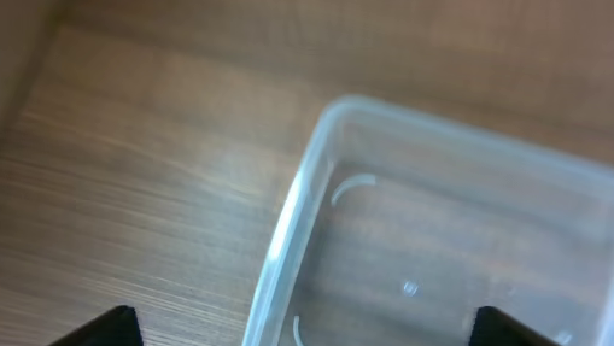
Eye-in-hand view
(1) Give the depth of pixel (175, 13) relative to the camera. Use metres. Digits only.
Solution: 0.341
(2) How far is pixel (463, 17) from me, looking through this camera (metres)? Digits only.
Solution: 0.337
(3) what is distance of pixel (104, 91) to the camera
Use metres. Digits only.
Solution: 0.328
(4) Compute the depth of pixel (524, 201) in camera coordinates. Use metres. Digits only.
Solution: 0.304
(5) Length of the straight line joining pixel (104, 91) and pixel (145, 270) (metres)? Digits only.
Solution: 0.153
(6) Pixel (268, 295) is how far from the camera (metres)? Digits only.
Solution: 0.293
